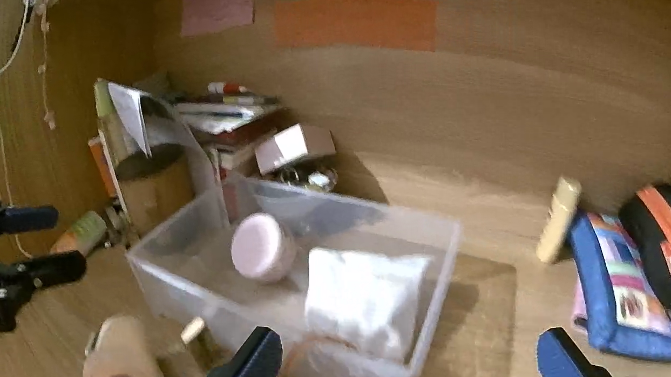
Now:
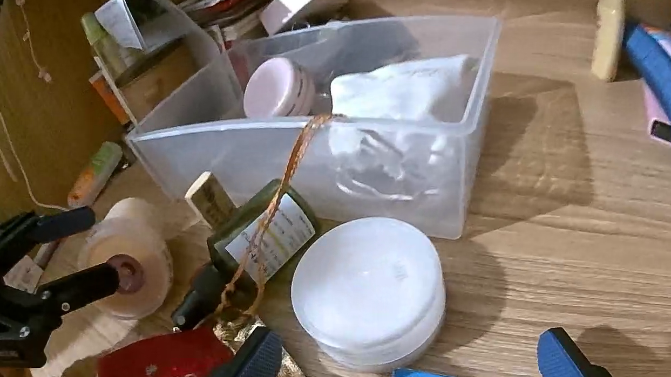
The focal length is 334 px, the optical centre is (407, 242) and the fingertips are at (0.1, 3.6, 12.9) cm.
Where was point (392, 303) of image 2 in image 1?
out of view
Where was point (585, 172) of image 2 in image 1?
[506, 366]
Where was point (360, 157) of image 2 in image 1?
[329, 346]
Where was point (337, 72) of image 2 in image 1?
[317, 234]
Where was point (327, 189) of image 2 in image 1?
[300, 363]
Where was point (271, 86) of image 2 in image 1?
[258, 243]
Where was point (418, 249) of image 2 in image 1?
out of view
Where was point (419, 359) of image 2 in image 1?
out of view
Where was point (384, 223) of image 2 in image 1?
out of view
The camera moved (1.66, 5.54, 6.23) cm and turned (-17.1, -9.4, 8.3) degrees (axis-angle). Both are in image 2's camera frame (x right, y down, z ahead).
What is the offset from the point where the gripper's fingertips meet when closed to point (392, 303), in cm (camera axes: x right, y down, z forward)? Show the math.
Same point in image 1: out of view, so can't triangulate
Depth ≈ 12.4 cm
Right of the camera = (x - centre x) × depth / focal length = (392 - 407) × 12.4 / 334 = -0.6 cm
Down from the camera = (y - centre y) × depth / focal length = (303 - 242) × 12.4 / 334 = 2.3 cm
Offset = (right, down, depth) - fingertips = (-0.6, 2.3, 12.4) - (0.1, 3.6, 12.9) = (-0.7, -1.3, -0.5) cm
Would the fingertips close on that exact spot? maybe
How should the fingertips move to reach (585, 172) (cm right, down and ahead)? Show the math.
Same point in image 1: (506, 366)
Lens distortion: too large to triangulate
Depth ≈ 19.2 cm
Right of the camera ≈ 11.6 cm
Down from the camera ≈ -4.6 cm
Offset = (right, down, depth) - fingertips = (11.6, -4.6, 19.2) - (0.1, 3.6, 12.9) = (11.5, -8.2, 6.3) cm
Would the fingertips close on that exact spot? no
